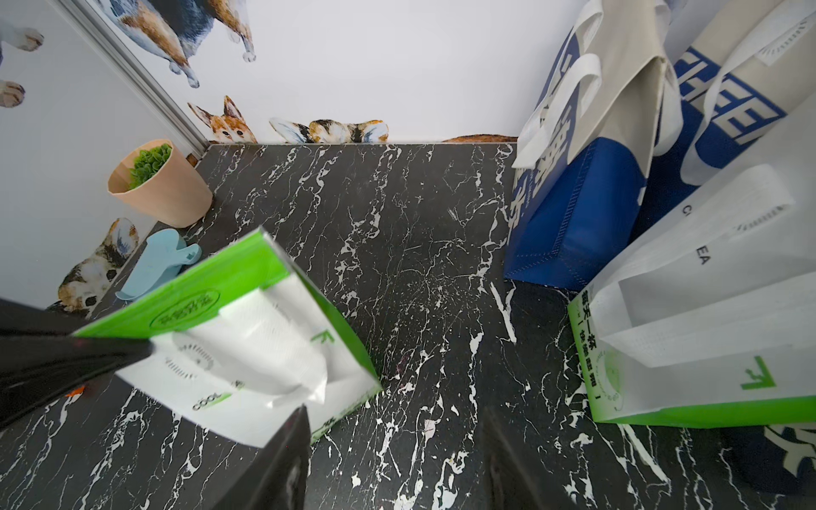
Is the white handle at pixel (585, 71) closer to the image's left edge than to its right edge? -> no
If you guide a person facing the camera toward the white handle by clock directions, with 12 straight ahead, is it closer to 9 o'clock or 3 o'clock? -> 9 o'clock
